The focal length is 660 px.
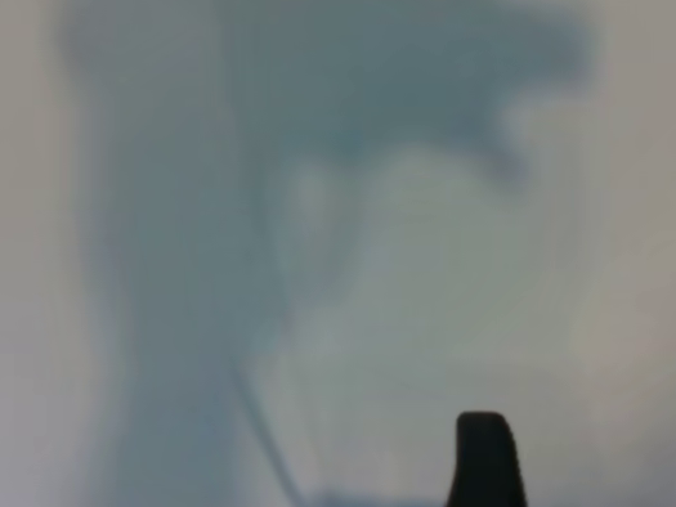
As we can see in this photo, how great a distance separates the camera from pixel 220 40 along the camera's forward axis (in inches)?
8.94

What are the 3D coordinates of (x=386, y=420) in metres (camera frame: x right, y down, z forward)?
(0.018, 0.059, 0.238)

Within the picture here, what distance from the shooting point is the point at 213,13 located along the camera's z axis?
226mm

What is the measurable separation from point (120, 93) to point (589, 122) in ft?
0.53

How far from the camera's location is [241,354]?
0.24 metres

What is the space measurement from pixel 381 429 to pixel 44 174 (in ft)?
0.49

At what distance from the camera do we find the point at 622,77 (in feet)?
0.70

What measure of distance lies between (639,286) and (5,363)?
23.2cm

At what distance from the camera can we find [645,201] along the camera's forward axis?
22.2cm

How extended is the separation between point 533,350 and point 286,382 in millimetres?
88

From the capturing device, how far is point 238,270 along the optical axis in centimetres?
24.0

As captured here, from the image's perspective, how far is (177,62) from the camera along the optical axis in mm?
230

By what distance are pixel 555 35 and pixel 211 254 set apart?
140 millimetres

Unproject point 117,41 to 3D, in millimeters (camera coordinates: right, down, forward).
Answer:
(-75, -73, 231)

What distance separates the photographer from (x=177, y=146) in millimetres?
236

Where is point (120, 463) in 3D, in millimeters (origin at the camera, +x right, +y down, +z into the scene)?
(-80, 78, 254)

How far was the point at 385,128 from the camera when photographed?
8.87 inches

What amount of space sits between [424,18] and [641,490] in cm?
17.9
